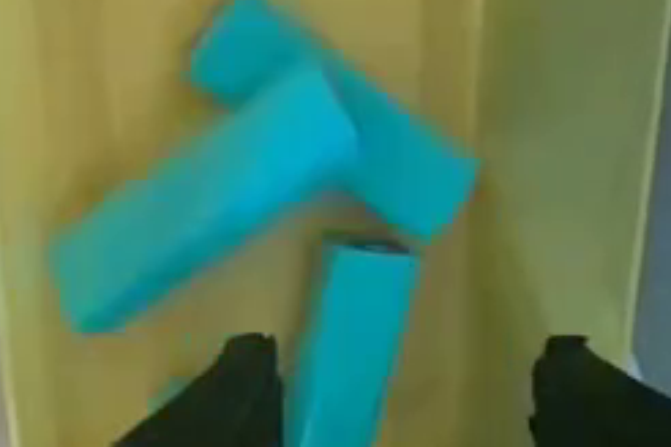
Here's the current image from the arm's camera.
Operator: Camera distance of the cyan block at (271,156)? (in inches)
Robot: Roughly 7.4 in.
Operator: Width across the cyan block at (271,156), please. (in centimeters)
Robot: Roughly 2.4 cm.
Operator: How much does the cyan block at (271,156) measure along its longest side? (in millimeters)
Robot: Roughly 77 mm.
